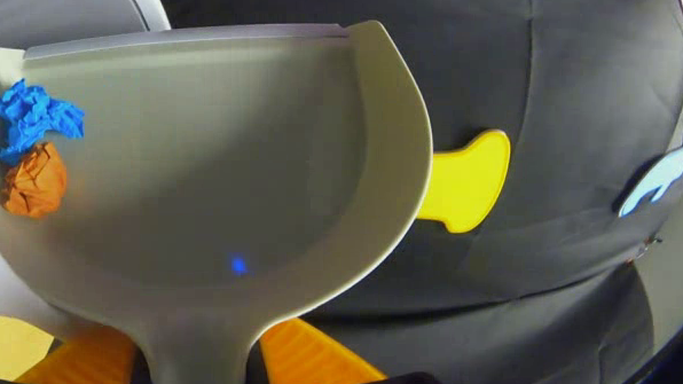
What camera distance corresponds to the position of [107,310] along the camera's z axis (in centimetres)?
10.1

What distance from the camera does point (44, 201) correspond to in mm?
118

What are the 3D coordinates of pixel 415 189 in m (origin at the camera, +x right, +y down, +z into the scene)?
(0.029, 0.000, 0.143)

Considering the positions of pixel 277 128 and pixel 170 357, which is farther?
pixel 277 128

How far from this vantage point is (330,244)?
0.515 feet

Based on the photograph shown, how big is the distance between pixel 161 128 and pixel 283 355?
11.8cm

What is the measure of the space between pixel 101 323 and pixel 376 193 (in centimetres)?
12.3

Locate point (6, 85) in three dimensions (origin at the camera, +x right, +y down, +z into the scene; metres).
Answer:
(-0.154, -0.055, 0.112)

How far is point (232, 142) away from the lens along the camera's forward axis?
0.155 meters

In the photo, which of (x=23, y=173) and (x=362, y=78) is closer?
(x=23, y=173)

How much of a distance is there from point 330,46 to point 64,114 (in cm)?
13.8

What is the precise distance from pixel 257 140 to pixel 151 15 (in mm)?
122

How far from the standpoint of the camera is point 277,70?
0.540 ft

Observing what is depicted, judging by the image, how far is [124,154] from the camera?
139 mm

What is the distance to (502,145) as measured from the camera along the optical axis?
0.351 metres

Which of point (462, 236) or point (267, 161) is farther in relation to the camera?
point (462, 236)

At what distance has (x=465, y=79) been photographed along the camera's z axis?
1.006 ft
